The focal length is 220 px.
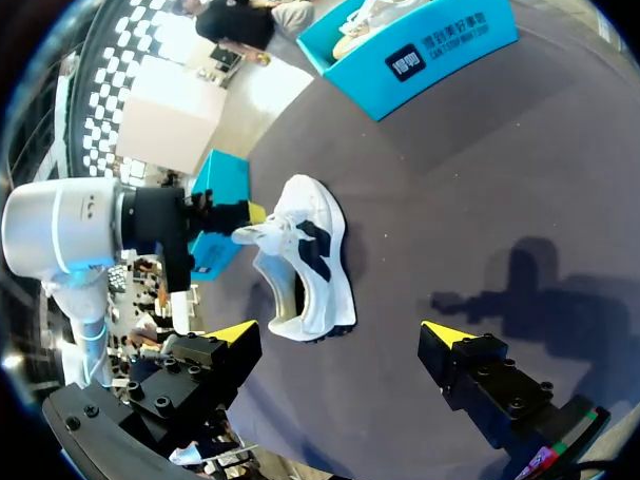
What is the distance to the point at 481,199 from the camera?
21.7cm

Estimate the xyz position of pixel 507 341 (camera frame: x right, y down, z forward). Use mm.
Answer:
(212, 117, 166)

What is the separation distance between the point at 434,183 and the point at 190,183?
614.1 cm

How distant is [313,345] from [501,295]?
1.047 ft

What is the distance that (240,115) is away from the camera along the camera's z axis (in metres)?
3.563

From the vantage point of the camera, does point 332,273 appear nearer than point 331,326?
No

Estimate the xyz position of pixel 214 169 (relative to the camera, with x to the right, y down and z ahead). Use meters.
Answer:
(-0.318, -0.209, 0.587)

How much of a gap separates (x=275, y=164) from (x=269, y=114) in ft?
8.641

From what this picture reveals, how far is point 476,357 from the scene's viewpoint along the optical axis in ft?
0.183

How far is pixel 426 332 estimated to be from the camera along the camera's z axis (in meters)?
0.095

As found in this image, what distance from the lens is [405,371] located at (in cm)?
25.0

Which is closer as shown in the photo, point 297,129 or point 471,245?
point 471,245

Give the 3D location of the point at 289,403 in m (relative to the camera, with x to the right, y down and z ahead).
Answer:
(-0.080, 0.373, 0.406)

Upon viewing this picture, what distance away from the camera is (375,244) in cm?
31.9

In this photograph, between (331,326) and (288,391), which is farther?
(288,391)

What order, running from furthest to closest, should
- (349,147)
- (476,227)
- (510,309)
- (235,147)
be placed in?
(235,147) → (349,147) → (476,227) → (510,309)

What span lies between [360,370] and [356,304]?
0.360 feet

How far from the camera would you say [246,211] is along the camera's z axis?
0.886ft

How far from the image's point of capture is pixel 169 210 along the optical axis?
195mm

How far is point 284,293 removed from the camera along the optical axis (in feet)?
1.093

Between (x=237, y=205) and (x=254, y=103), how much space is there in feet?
12.797

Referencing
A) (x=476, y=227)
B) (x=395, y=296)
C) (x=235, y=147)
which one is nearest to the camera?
(x=476, y=227)

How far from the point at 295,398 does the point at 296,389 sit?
26 millimetres
